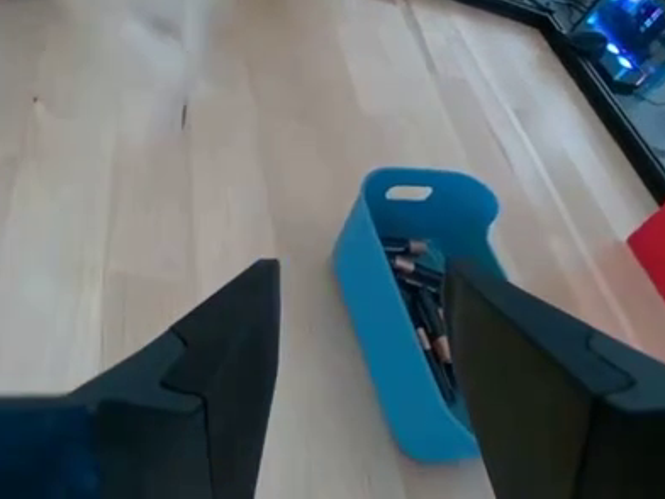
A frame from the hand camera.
Q: Tell me whether the blue tray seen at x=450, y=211 sits left of the fingers.
A: no
Q: remaining TCP advance to the blue tray, in metres? Answer in a sentence.
A: Depth-wise, along the approach, the blue tray lies in front of the fingers by 0.226 m.
